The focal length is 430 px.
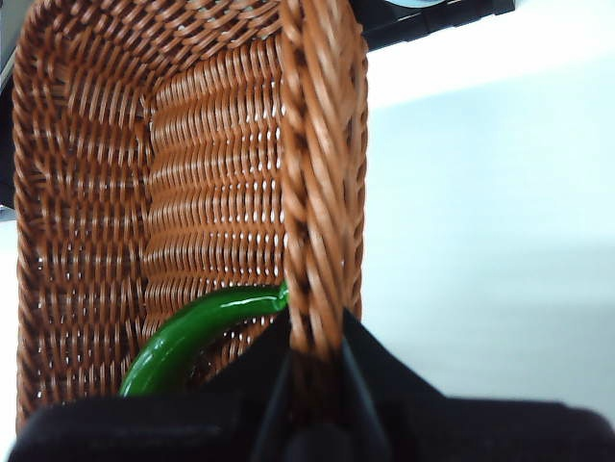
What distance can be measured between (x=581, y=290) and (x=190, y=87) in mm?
250

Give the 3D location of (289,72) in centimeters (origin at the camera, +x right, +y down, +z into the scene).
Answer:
(-0.6, -4.0, 10.9)

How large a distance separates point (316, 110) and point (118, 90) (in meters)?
0.18

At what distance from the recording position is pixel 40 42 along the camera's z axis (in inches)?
8.52

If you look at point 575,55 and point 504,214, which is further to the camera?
point 575,55

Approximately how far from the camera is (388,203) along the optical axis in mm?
354

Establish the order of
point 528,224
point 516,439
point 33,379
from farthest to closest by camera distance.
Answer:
point 528,224 → point 33,379 → point 516,439

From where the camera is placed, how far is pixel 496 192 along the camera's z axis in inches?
12.12

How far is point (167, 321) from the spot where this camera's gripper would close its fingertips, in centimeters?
7.9

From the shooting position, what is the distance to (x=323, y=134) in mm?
106

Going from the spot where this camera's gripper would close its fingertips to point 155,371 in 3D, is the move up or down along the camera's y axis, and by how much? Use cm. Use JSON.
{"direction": "down", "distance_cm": 3.0}

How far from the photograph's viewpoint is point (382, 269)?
33.1 cm

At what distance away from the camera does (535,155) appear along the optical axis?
30.3 centimetres

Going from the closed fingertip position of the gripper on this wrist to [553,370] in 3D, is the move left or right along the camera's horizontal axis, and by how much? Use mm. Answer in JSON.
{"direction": "right", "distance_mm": 134}

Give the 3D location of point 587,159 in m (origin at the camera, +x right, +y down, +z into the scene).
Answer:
(0.177, -0.046, 0.283)

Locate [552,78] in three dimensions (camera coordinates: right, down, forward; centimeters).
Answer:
(17.5, -11.2, 32.2)

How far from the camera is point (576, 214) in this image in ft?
0.90

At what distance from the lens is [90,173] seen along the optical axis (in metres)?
0.24

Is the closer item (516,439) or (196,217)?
(516,439)

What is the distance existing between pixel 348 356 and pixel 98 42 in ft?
0.70

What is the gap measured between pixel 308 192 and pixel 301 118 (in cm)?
1.9

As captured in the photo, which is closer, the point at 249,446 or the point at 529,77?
the point at 249,446

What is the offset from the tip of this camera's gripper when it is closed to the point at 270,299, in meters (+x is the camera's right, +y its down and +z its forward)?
(-0.017, 0.001, 0.034)

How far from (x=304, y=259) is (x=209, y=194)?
12.5cm

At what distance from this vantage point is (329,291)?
10.5cm

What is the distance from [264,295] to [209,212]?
6.6 cm

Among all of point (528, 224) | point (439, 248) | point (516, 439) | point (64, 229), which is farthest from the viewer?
point (439, 248)
